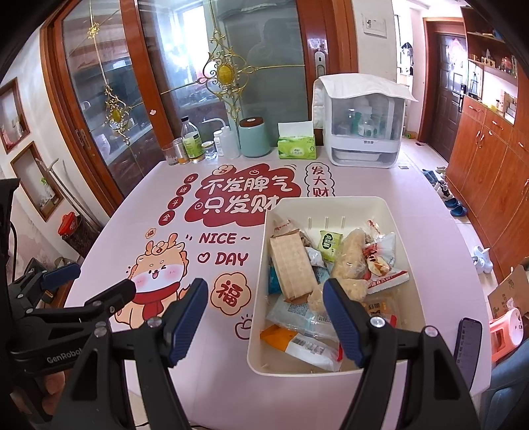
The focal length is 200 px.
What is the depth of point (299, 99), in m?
0.641
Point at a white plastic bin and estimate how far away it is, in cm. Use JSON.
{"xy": [335, 214], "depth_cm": 40.7}
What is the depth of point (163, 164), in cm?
83.1
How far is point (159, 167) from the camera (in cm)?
81.5
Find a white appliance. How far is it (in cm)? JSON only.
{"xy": [359, 111], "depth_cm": 47.4}
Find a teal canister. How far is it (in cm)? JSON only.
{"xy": [254, 139], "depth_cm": 66.5}
